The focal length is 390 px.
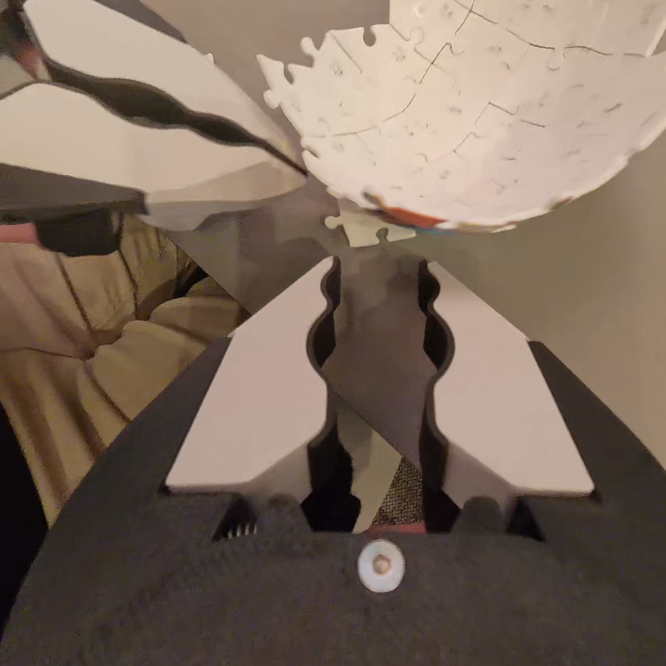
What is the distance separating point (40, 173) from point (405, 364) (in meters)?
0.126

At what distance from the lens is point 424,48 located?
136mm

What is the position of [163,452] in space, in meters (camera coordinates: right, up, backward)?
(-0.029, -0.020, -0.074)

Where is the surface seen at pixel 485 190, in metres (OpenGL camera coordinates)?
(0.050, 0.047, -0.118)

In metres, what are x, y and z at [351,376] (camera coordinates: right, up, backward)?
(0.008, -0.016, -0.155)

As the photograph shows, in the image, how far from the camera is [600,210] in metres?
0.127

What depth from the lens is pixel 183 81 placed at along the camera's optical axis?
0.129m

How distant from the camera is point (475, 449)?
0.223 feet

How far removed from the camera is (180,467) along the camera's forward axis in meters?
0.071

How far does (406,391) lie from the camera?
0.146 m

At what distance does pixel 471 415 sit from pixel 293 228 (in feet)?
0.427

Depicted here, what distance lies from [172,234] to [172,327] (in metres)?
0.085

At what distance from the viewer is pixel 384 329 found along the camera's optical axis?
15.3cm

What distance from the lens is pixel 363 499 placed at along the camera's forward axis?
0.243m

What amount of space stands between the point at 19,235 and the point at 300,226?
9.9 centimetres

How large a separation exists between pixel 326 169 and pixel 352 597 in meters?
0.106

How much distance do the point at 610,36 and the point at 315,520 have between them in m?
0.233

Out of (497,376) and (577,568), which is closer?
(577,568)

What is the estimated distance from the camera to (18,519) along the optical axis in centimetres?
19.9
